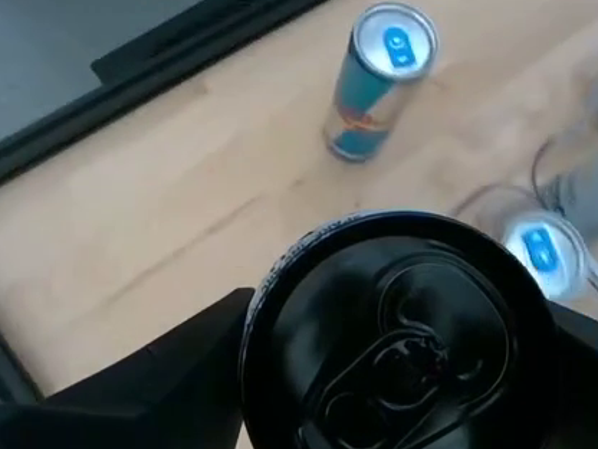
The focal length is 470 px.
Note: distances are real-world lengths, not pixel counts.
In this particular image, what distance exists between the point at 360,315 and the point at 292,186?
312 mm

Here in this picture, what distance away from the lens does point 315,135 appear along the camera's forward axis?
39.7 centimetres

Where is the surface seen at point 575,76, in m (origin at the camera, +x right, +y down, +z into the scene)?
(0.273, -0.146, 0.434)

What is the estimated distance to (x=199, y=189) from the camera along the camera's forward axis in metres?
0.378

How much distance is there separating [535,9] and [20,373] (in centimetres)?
54.4

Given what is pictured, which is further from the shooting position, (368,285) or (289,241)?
(289,241)

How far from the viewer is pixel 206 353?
0.077 m

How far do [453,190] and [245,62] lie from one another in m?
0.211

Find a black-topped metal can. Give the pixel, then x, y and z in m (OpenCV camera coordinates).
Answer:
[388,356], at (0.015, 0.021, 0.074)

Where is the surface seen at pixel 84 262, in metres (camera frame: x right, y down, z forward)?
(-0.157, 0.028, 0.359)

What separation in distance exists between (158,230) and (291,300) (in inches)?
12.07

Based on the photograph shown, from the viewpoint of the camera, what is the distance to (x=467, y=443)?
0.073 m

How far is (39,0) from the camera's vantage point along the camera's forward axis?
1.391m

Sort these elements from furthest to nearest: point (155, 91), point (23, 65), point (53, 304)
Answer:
point (23, 65), point (155, 91), point (53, 304)

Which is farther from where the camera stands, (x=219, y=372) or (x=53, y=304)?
(x=53, y=304)

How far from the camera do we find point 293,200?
15.02 inches

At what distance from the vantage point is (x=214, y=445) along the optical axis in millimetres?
81

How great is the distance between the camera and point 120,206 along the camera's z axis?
37.0 cm
